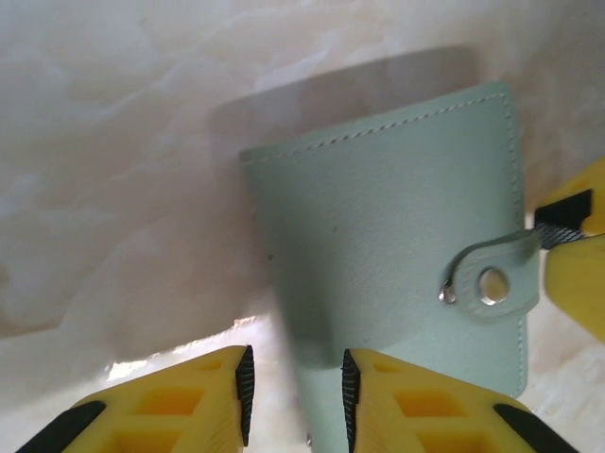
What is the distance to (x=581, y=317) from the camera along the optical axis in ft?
0.292

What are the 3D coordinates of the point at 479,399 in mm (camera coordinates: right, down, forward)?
(32, 30, 64)

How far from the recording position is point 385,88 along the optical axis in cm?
10.2

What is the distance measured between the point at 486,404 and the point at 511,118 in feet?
0.240

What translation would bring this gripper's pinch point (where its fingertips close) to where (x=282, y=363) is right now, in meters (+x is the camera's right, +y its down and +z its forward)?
(-0.005, 0.007, 0.021)

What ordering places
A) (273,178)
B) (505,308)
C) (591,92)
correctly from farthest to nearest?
(591,92) → (505,308) → (273,178)

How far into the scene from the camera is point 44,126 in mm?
79

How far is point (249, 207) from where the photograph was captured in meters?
0.098

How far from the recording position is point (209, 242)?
0.320ft

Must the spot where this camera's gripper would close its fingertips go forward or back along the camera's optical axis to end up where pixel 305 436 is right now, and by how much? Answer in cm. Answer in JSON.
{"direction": "forward", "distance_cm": 3.2}

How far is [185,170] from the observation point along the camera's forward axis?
0.298ft

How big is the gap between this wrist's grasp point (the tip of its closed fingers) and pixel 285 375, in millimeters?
26

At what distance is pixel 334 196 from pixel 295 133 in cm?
2.1

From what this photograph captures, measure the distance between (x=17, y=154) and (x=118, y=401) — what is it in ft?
0.185

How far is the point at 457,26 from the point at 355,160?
0.176ft

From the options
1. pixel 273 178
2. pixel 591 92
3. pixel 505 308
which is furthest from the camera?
pixel 591 92

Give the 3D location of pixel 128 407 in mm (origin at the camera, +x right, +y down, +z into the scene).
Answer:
(-28, 30, 62)

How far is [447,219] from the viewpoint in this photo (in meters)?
0.098

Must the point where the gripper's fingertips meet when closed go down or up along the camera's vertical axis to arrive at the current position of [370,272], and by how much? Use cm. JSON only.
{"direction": "up", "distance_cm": 2.3}

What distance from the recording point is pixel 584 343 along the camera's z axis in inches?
6.49

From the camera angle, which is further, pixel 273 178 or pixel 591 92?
pixel 591 92

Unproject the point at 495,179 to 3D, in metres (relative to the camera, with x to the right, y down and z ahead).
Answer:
(0.054, -0.014, 0.100)

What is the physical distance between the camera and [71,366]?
0.309 feet

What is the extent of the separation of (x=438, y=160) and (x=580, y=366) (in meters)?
0.145

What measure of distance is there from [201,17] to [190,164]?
0.033 m

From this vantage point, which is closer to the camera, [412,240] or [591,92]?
[412,240]
